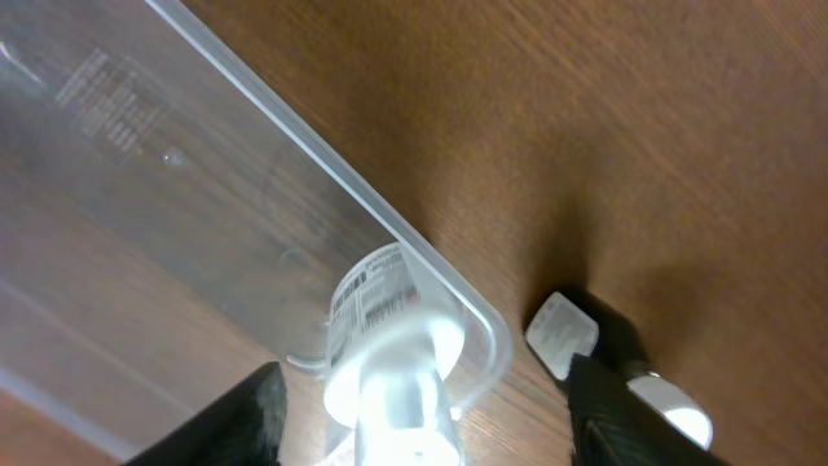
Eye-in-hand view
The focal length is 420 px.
the container at (190, 219) ahead of fingertips along the approach axis (inches) ... 5
end effector tip to the white bottle distance (inches) ... 2
end effector lateral offset to the container at (190, 219) (inches; count left as positive) ... 5
